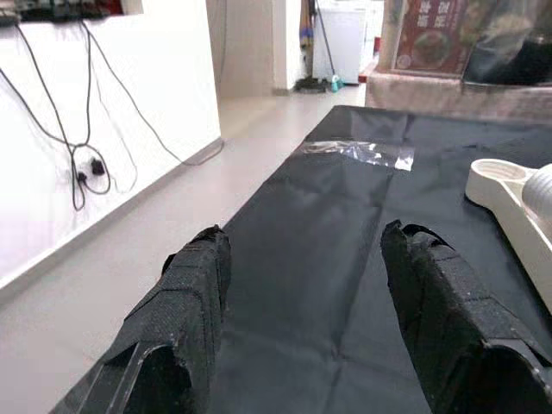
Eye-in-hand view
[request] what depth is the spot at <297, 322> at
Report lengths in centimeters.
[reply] 25.1 centimeters.
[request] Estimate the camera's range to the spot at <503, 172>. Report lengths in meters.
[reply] 0.393 meters.
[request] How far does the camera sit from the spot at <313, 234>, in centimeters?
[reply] 33.9 centimeters.
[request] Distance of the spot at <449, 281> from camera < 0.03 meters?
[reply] No.
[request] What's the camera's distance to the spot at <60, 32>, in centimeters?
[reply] 111.7 centimeters.
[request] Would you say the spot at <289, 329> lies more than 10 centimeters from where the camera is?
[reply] Yes.
